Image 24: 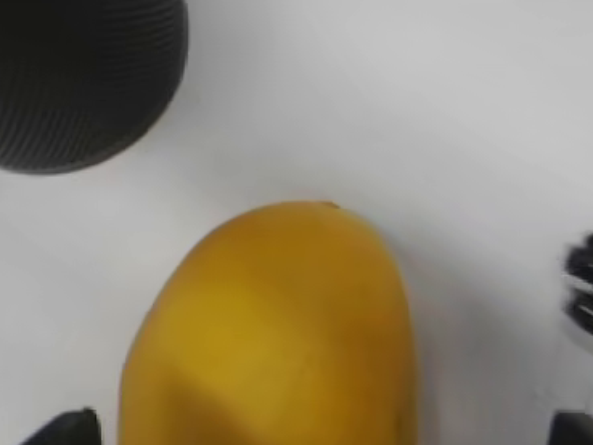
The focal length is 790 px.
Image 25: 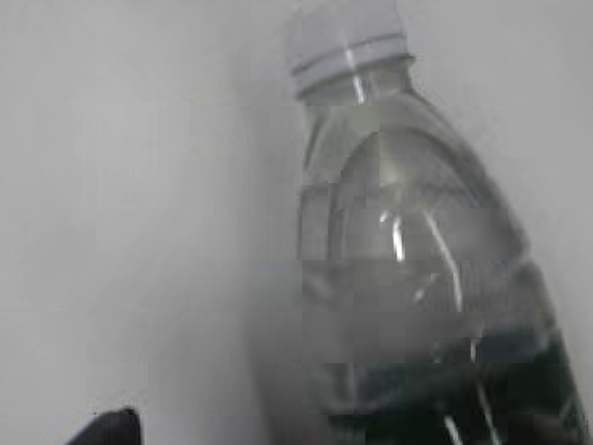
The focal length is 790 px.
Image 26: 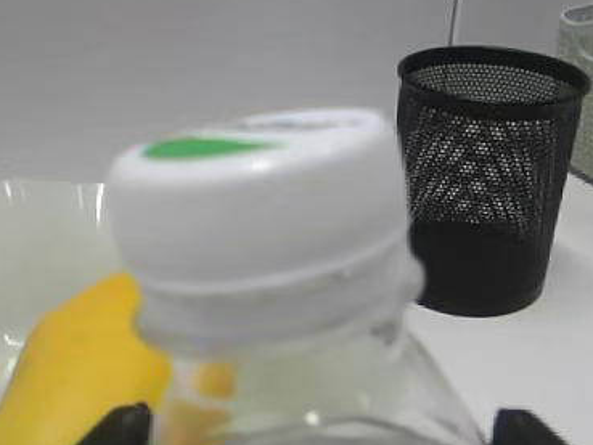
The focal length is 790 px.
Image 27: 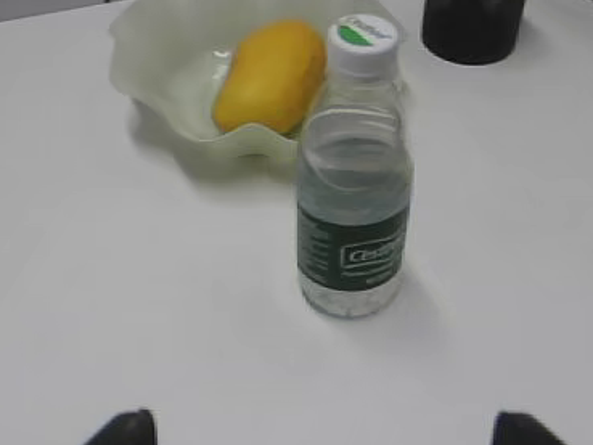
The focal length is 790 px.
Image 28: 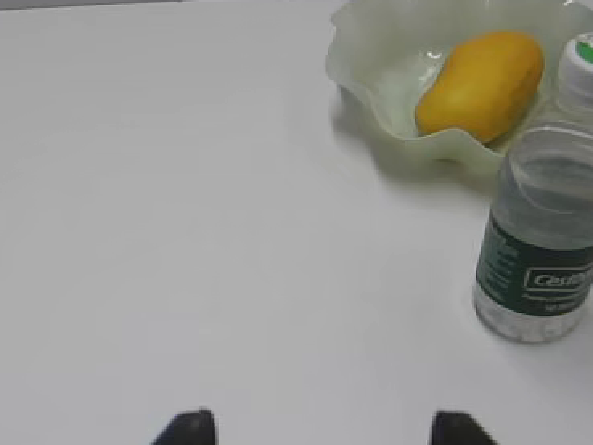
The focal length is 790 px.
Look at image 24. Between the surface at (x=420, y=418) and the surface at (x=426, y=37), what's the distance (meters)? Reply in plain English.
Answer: Best guess: 0.10 meters.
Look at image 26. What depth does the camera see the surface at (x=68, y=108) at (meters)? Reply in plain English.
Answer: It's roughly 0.43 meters from the lens.
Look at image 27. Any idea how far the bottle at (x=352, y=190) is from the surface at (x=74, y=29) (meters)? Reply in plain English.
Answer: Estimated: 0.38 meters.
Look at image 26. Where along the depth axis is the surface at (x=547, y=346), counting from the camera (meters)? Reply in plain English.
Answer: It's roughly 0.33 meters from the lens.
